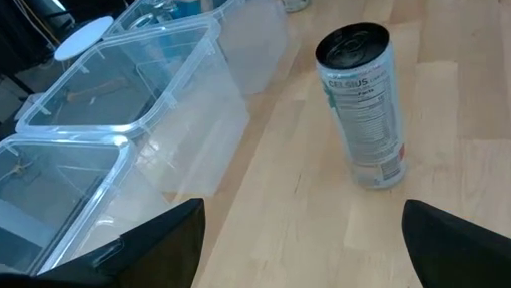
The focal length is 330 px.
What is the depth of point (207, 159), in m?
0.399
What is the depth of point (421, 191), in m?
0.315
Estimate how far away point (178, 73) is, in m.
0.333
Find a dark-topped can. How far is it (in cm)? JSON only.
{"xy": [362, 106], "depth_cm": 25.0}
